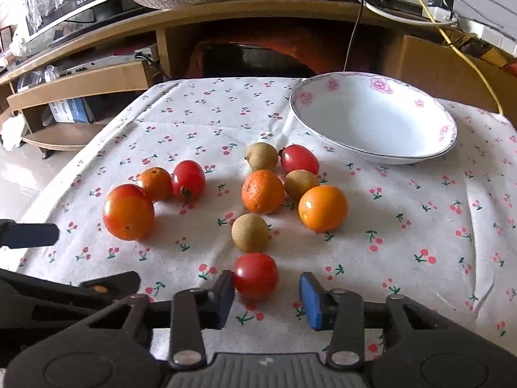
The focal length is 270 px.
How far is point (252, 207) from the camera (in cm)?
20.3
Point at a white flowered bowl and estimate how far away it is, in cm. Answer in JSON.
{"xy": [374, 115], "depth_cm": 28.6}
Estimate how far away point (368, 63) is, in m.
0.492
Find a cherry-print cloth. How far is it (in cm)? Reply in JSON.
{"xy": [454, 232], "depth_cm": 18.2}
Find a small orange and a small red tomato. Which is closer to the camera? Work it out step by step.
Small orange: at (322, 208), depth ≈ 18.2 cm
Small red tomato: at (296, 157), depth ≈ 22.4 cm
Comparison: 18.2 < 22.4
Closer: small orange
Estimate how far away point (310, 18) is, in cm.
45.1
